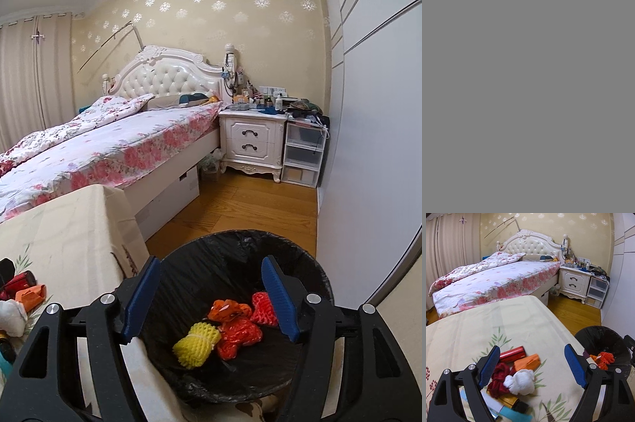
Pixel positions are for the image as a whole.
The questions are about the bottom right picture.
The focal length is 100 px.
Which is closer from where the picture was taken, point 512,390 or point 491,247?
point 512,390

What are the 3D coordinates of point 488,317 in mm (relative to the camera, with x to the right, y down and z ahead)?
(-136, 0, 295)

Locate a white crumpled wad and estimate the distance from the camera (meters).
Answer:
[521,382], 0.118 meters

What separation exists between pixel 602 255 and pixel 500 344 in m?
2.076

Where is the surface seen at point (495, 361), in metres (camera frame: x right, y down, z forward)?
(-0.037, 0.046, 0.093)

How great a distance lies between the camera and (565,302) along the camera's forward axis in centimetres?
155.4

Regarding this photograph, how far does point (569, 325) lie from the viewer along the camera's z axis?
1.161 meters

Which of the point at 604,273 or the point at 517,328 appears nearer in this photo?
the point at 517,328

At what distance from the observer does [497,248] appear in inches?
85.14

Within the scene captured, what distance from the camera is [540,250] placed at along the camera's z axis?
1701 millimetres

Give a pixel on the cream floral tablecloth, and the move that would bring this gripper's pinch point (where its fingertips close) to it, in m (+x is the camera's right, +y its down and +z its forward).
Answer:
(469, 335), offset (-0.173, 0.009, 0.108)

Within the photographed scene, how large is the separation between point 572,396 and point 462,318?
0.390m

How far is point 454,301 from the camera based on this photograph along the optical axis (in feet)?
1.392

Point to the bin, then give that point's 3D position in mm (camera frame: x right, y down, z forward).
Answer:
(595, 336), at (266, 78, 338)

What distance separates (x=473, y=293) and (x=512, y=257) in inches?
59.77

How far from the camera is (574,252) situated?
1.450m

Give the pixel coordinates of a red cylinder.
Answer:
[512, 353]

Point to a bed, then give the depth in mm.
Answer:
[498,280], 668 mm

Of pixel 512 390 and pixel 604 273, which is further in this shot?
pixel 604 273

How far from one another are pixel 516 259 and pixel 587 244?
4.518 feet

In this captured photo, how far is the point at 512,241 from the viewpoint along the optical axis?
1.863m

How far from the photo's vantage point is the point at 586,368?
0.066 m

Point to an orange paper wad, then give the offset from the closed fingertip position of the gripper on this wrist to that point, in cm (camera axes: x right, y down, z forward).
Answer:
(528, 362), offset (-0.6, 4.2, 3.7)
